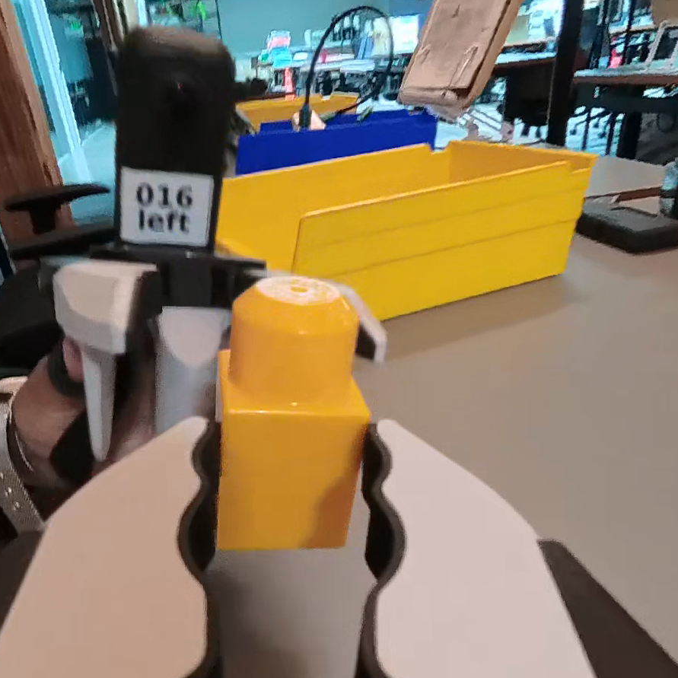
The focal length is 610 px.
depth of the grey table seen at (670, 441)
about 35.2 centimetres

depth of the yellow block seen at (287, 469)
about 12.8 centimetres

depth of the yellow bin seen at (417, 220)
about 51.1 centimetres

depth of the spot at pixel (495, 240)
about 56.0 centimetres

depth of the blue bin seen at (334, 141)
about 92.8 centimetres

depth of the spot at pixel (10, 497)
about 28.2 centimetres

